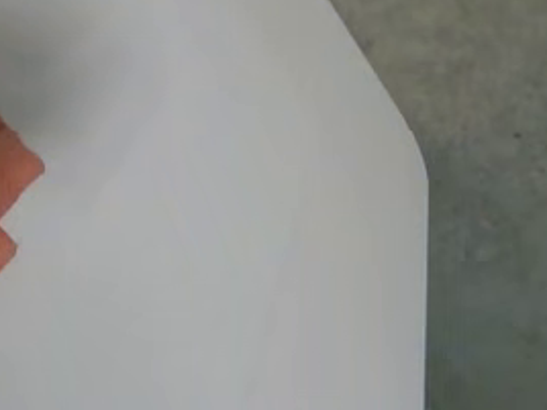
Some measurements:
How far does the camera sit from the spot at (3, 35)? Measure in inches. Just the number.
9.5

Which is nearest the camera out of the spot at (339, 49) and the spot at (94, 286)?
spot at (94, 286)

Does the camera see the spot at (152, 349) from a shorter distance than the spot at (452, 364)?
yes

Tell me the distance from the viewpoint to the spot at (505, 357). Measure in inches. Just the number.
30.7

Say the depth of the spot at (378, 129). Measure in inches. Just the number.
22.6

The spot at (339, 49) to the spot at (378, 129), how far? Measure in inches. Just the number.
2.4

